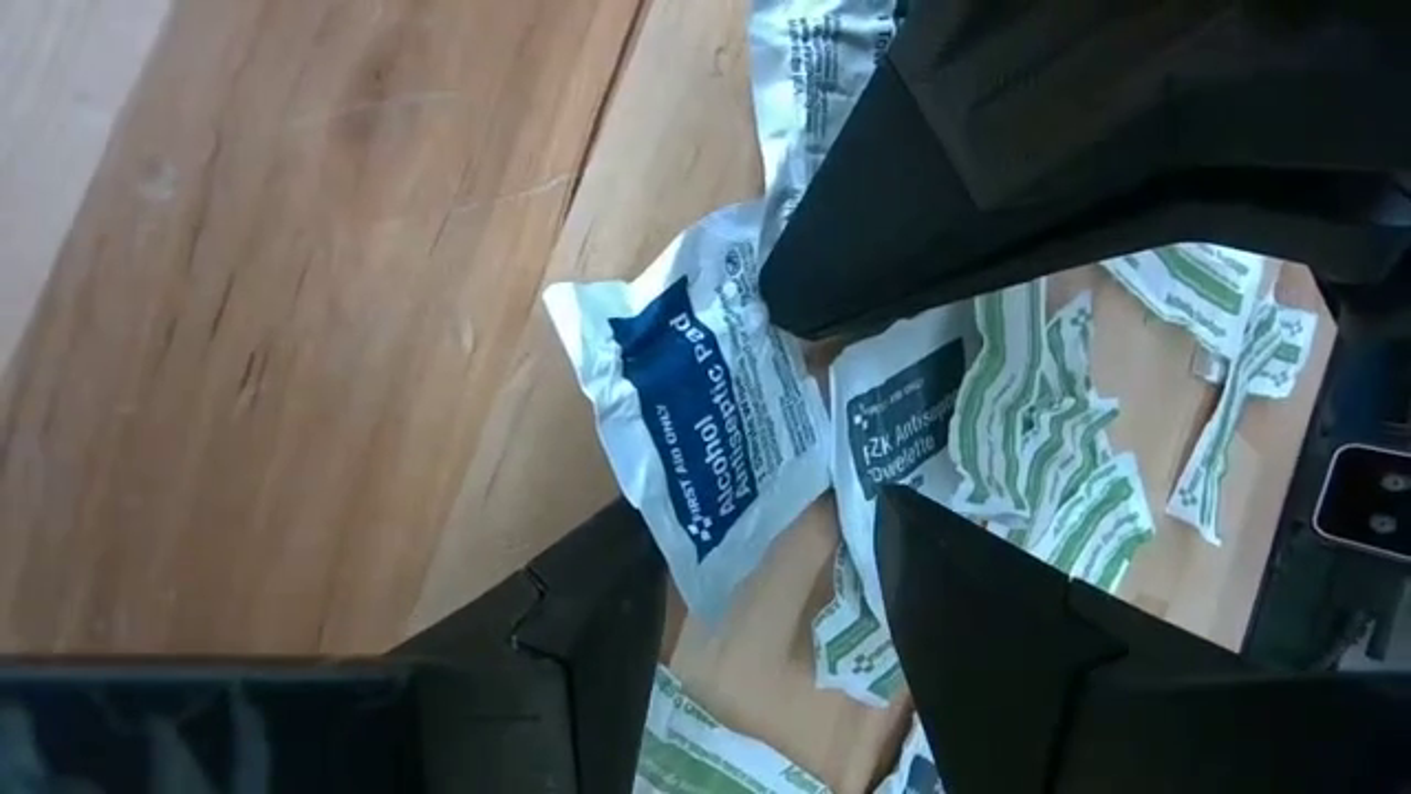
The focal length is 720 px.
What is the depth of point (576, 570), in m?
0.07
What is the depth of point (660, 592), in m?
0.10
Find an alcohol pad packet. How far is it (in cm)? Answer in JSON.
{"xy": [697, 384], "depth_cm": 10.2}
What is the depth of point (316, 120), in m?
0.07
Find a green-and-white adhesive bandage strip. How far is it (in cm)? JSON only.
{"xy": [1193, 503], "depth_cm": 23.2}
